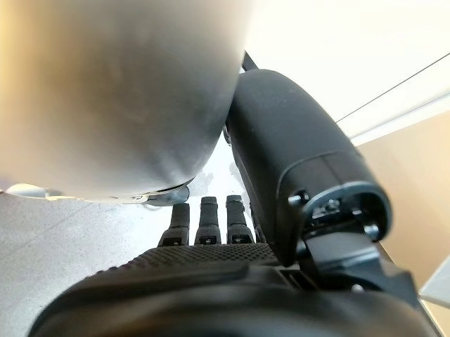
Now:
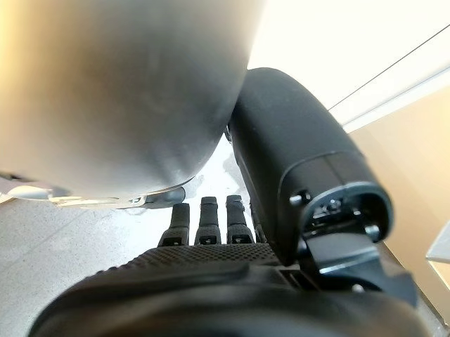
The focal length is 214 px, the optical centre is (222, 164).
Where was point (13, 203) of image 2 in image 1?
hidden
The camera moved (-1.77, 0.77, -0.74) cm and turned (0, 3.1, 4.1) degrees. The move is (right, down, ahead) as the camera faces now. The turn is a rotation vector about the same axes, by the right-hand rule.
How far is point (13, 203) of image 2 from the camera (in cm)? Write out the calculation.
Match in image 1: hidden, so can't triangulate
Estimated depth ≈ 59.9 cm
